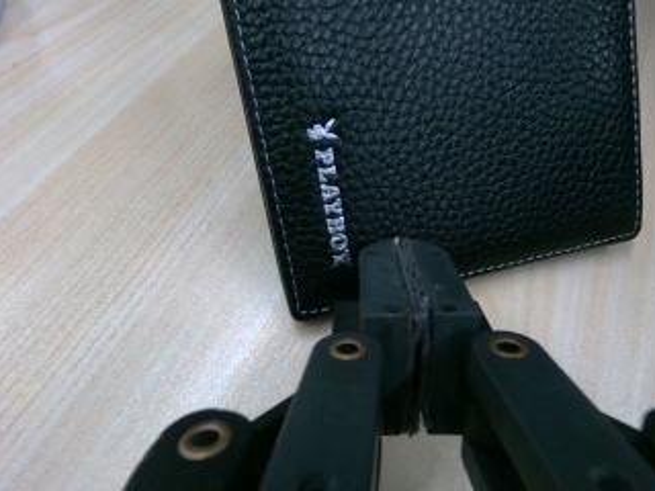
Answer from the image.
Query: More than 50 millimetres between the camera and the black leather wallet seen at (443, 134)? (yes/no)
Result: Yes
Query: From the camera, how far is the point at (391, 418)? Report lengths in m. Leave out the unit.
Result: 0.076
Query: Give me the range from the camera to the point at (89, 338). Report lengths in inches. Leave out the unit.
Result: 4.6
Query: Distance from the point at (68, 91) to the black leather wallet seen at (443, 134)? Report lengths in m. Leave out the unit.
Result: 0.135
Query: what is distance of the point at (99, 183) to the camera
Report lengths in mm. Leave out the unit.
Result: 142
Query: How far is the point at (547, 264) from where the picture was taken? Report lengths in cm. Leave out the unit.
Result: 12.5
